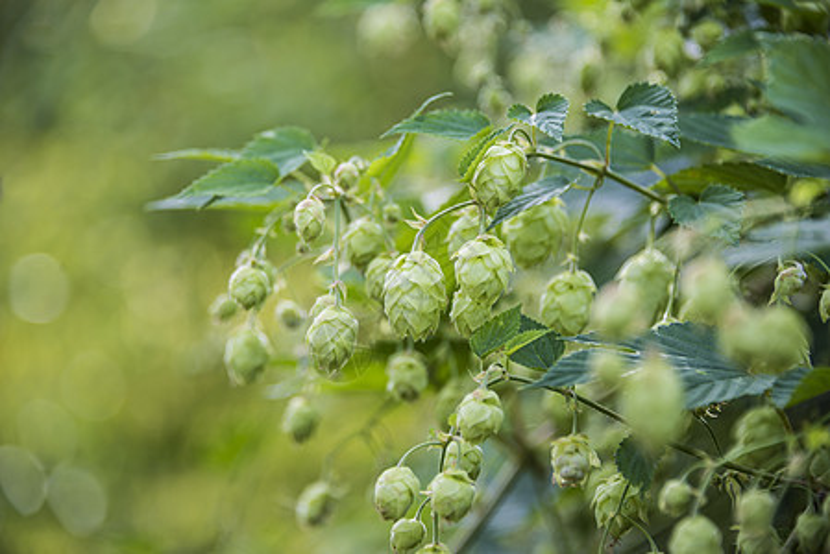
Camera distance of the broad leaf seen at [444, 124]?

52.6 cm.

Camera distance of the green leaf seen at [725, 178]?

58.0 cm.

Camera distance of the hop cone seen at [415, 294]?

48.1 cm.

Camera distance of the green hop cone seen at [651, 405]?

38.7 cm.

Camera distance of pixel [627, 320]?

40.5 cm.

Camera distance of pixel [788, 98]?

42.2 cm.

